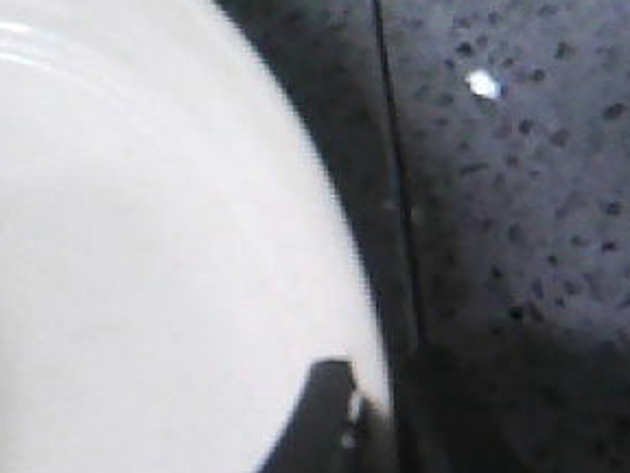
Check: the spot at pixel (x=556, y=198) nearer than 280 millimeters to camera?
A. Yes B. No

A

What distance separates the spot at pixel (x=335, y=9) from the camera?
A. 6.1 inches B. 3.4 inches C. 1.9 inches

A

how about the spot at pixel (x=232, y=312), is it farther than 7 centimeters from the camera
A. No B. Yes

B

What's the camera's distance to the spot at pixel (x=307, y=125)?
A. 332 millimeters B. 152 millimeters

B

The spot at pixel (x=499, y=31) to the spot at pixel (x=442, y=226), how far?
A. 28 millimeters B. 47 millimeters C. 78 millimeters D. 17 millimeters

A

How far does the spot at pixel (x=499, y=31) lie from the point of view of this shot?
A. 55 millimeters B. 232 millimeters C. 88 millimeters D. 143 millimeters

D

